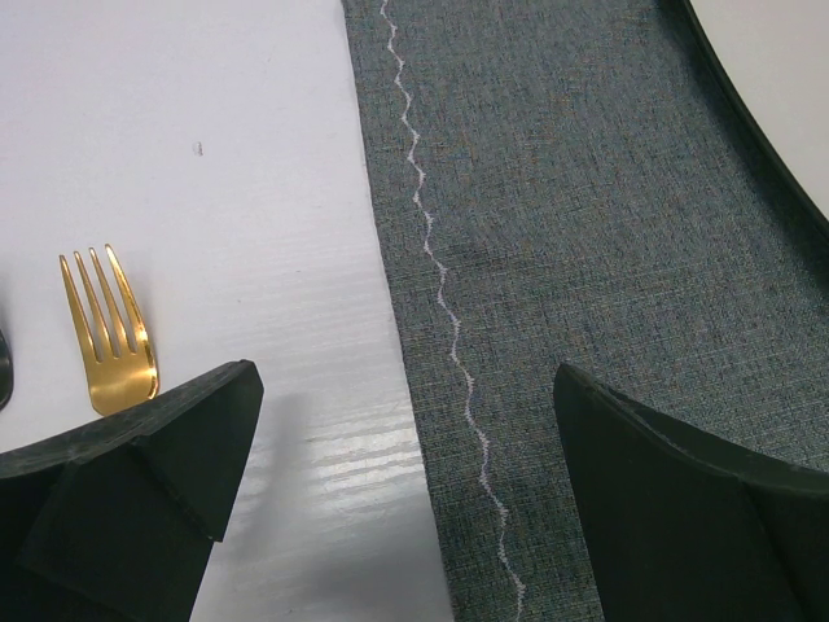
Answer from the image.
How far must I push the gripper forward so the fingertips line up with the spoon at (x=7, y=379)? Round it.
0.01 m.
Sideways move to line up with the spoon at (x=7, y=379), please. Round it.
Left: 0.14 m.
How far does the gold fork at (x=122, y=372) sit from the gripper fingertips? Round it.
0.10 m.
